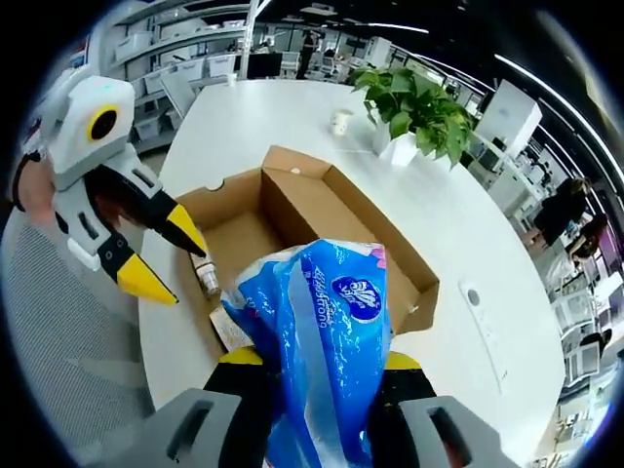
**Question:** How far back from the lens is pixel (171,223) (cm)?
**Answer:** Approximately 12.8 cm.

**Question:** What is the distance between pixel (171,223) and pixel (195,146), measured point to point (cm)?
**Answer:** Approximately 47.4 cm.

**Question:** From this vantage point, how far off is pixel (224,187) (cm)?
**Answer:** Approximately 26.7 cm.

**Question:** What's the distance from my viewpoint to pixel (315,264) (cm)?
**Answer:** Approximately 8.0 cm.

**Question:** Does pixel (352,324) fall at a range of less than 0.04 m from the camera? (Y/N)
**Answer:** N.

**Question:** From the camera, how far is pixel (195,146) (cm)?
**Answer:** Approximately 44.1 cm.

